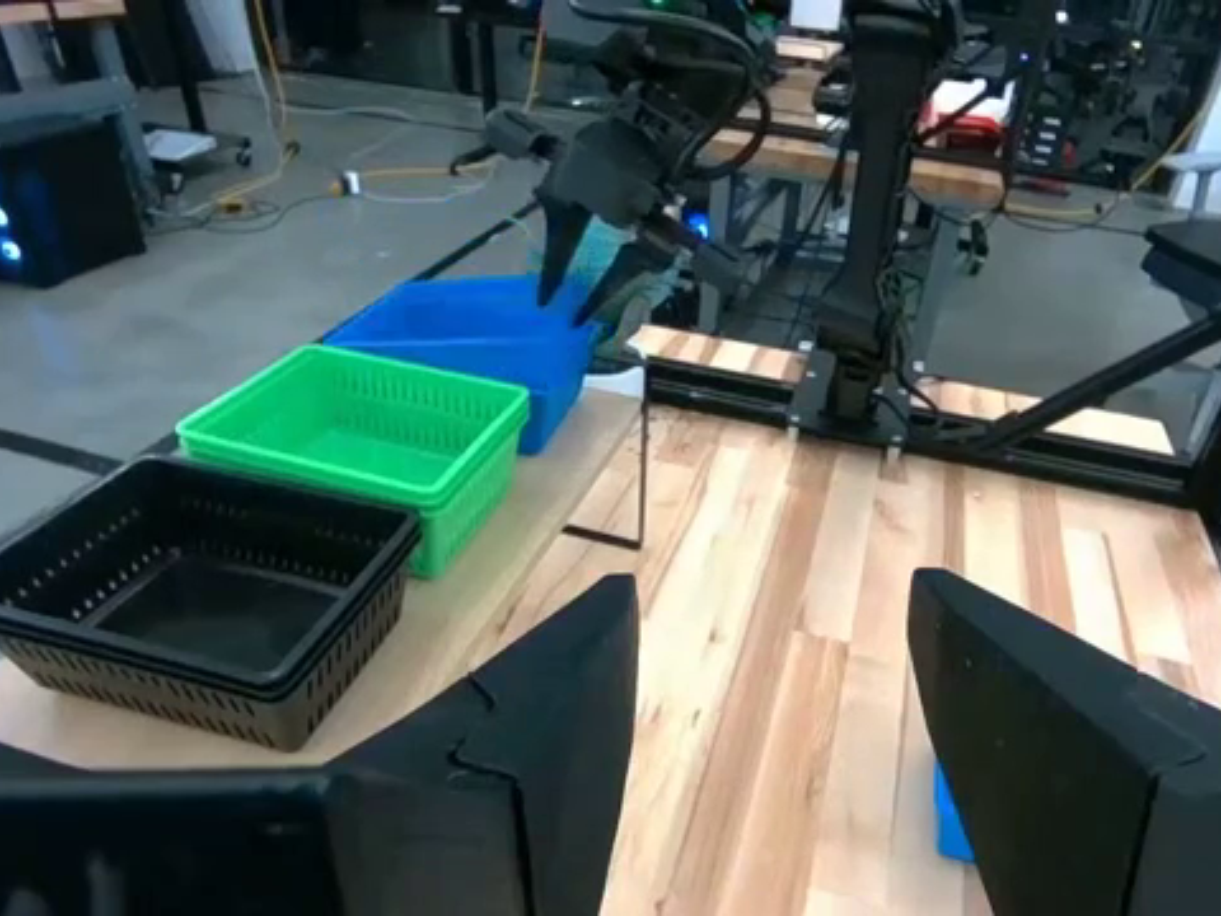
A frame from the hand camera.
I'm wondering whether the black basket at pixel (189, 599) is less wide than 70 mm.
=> no
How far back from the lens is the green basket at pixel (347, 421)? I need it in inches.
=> 20 in
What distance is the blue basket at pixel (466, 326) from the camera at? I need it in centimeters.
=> 60 cm
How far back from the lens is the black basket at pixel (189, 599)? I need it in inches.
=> 16 in
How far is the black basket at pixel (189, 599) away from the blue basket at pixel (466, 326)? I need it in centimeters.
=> 27 cm
